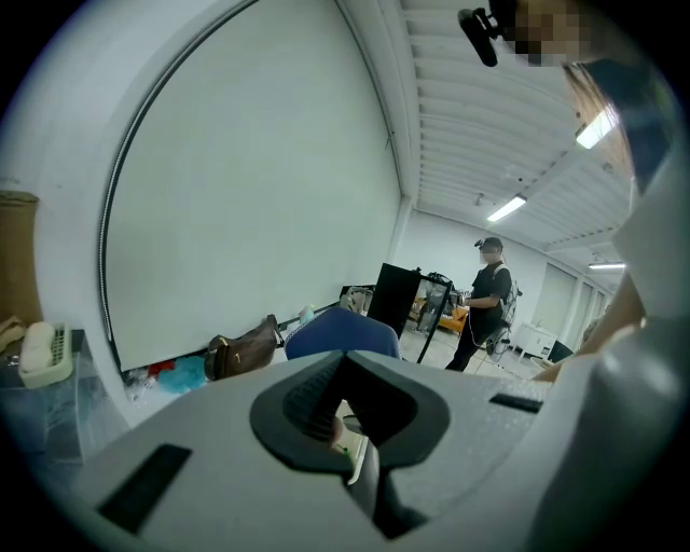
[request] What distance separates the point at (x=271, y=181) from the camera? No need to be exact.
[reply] 61 centimeters.
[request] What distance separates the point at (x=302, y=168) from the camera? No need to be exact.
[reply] 74 centimeters.
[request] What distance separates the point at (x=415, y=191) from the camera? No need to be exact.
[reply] 332 centimeters.
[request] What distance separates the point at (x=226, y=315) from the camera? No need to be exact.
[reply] 60 centimeters.
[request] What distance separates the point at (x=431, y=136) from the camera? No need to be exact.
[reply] 178 centimeters.
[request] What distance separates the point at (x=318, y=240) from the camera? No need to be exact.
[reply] 108 centimeters.
